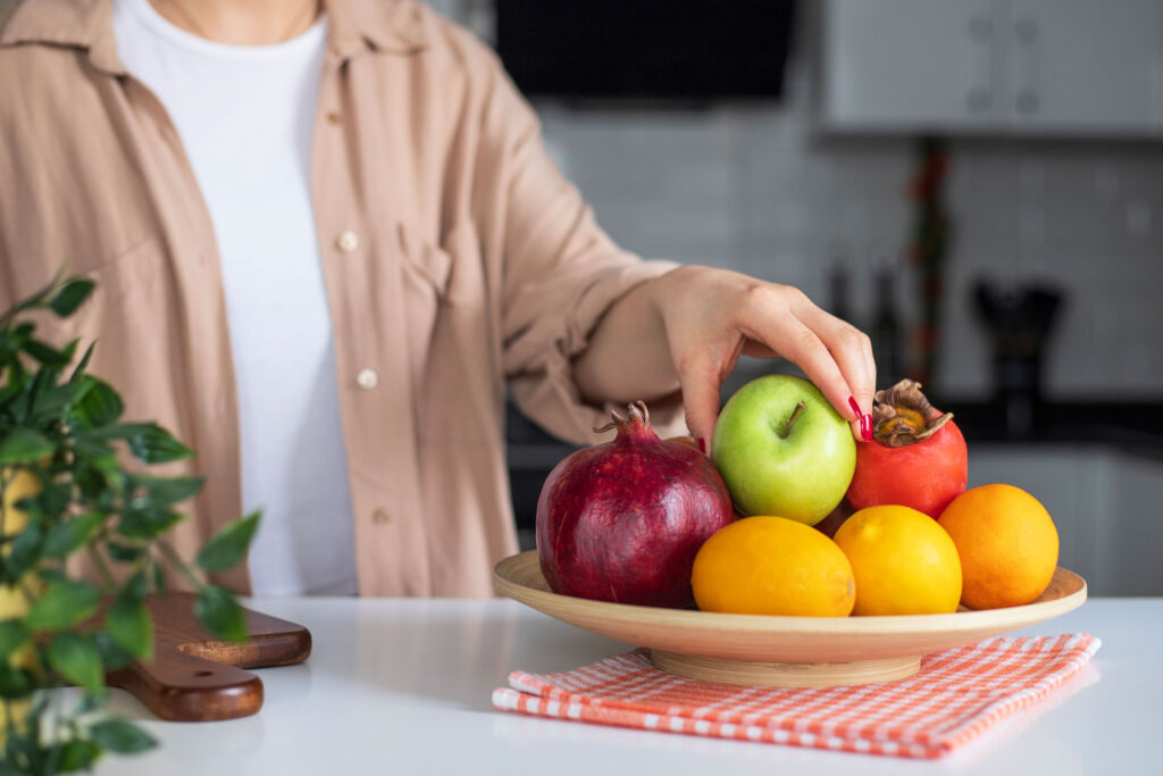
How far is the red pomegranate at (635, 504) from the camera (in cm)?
65.8
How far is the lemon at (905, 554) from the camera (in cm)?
62.8
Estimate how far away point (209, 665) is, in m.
0.663
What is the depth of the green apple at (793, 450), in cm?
72.1
